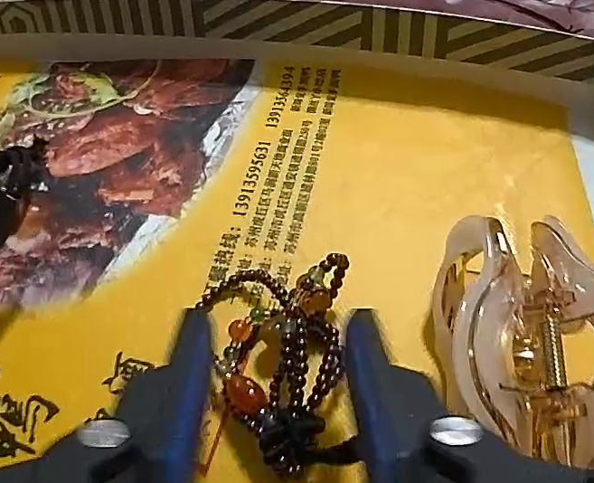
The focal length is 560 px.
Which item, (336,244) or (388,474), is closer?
(388,474)

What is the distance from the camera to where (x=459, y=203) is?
183mm

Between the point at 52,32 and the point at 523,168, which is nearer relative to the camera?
the point at 523,168

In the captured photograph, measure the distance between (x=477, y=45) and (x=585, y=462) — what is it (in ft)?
0.516

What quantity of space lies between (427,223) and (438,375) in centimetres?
5.3

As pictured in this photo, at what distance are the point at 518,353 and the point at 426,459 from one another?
42 millimetres

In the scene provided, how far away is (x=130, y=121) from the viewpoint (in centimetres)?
21.6

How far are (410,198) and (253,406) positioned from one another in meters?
0.090

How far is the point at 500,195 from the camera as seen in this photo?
18.5cm

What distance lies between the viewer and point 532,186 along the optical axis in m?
0.186

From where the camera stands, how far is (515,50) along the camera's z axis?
7.68 inches

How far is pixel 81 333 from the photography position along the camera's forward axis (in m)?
0.162

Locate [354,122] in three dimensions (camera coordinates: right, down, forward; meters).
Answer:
(0.022, -0.045, 0.208)

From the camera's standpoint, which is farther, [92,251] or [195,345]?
[92,251]

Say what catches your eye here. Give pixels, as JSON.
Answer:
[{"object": "brown bead string", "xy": [291, 357]}]

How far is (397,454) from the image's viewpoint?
0.264ft

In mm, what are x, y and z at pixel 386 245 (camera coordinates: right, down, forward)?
(28, 1, 176)

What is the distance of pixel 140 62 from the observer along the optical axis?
0.788 ft
